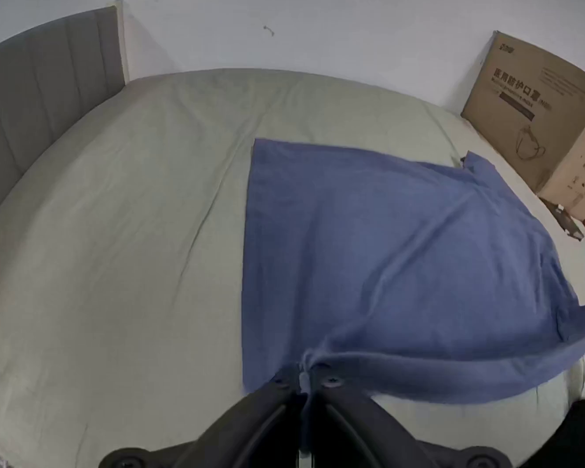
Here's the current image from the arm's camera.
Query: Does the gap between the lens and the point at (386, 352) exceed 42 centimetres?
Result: no
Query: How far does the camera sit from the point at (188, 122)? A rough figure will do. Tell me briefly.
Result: Roughly 47 centimetres from the viewpoint.
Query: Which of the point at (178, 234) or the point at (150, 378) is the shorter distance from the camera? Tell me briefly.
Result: the point at (150, 378)
